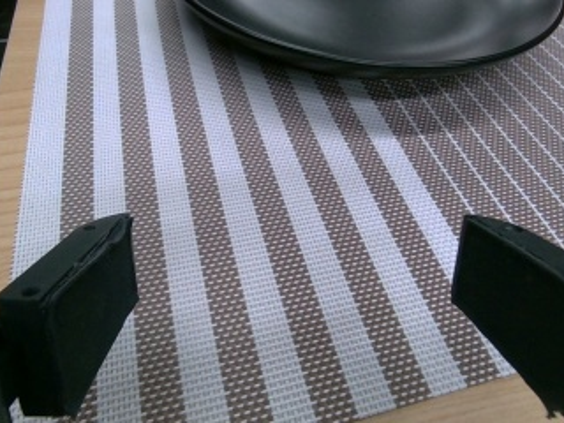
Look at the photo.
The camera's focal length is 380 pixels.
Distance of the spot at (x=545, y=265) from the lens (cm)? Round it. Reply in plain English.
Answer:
In camera coordinates, the spot at (x=545, y=265) has a depth of 7 cm.
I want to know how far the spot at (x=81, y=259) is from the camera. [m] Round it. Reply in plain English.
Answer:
The spot at (x=81, y=259) lies at roughly 0.07 m from the camera.
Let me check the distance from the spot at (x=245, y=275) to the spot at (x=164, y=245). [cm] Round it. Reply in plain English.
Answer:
The straight-line distance between the spot at (x=245, y=275) and the spot at (x=164, y=245) is 3 cm.
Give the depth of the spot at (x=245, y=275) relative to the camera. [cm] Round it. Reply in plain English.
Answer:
Seen from the camera, the spot at (x=245, y=275) lies at a depth of 13 cm.
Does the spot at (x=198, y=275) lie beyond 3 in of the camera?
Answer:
Yes.
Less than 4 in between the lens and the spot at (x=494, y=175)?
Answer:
No.
